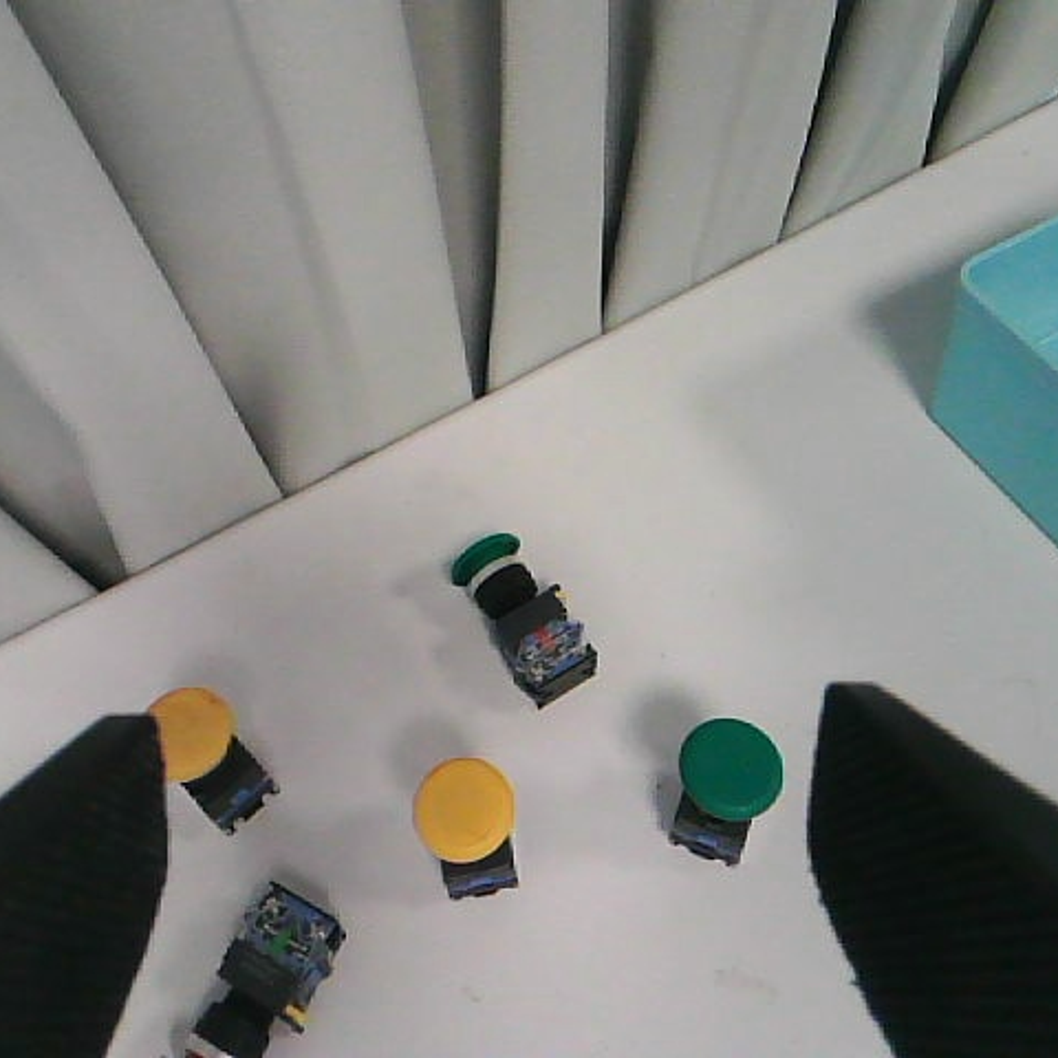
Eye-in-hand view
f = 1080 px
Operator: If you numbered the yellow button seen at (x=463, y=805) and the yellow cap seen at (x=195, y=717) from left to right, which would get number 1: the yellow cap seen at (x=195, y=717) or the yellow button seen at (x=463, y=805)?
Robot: the yellow cap
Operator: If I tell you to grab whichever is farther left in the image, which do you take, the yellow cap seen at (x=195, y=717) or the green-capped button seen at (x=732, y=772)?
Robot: the yellow cap
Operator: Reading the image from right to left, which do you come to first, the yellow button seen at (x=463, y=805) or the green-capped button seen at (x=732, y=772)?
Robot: the green-capped button
